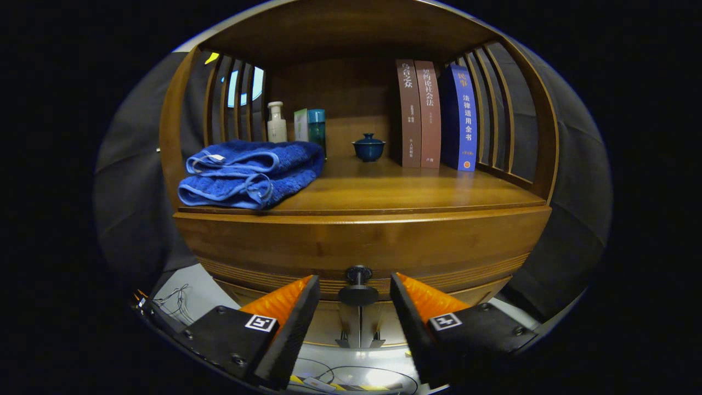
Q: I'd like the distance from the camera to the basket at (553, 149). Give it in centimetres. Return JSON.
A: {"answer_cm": null}
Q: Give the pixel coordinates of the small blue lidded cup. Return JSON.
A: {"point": [368, 148]}
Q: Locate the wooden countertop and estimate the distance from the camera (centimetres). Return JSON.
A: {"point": [417, 192], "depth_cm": 19}
